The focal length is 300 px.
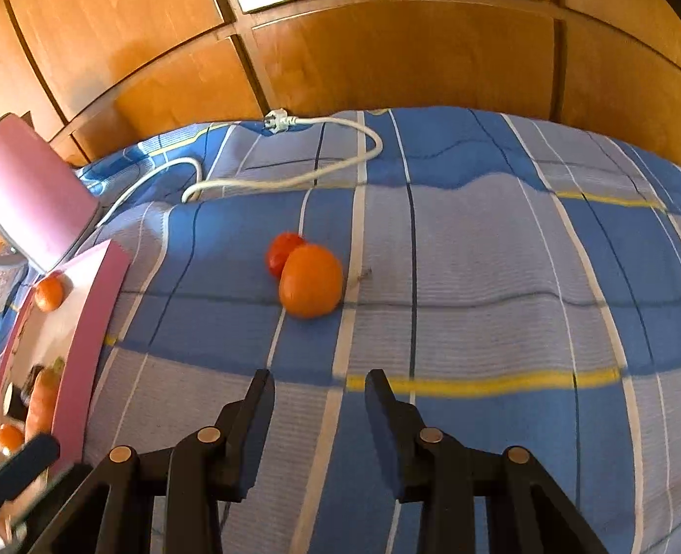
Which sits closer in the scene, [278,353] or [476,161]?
[278,353]

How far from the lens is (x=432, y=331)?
151 millimetres

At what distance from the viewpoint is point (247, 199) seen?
227 mm

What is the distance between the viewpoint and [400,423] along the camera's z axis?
0.08m

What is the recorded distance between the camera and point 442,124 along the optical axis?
0.880 ft

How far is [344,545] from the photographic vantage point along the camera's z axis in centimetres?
8.9

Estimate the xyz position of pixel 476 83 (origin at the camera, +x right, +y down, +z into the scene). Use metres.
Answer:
(0.166, -0.233, 0.281)

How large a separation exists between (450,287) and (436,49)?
0.936 feet

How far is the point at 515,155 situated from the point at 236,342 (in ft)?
0.89

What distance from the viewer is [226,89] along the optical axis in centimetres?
31.8

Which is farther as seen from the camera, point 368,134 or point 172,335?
point 368,134

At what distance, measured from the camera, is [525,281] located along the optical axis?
0.15m

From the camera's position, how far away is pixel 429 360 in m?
0.14

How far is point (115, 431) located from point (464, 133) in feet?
1.22

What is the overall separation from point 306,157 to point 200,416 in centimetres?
23.1

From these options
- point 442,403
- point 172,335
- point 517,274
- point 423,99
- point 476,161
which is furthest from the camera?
point 423,99

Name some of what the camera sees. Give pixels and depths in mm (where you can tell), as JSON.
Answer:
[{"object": "small red tomato", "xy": [283, 252]}, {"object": "round orange tangerine", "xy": [311, 279], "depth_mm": 150}]

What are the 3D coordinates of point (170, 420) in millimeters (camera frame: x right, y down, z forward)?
(-96, 81, 139)
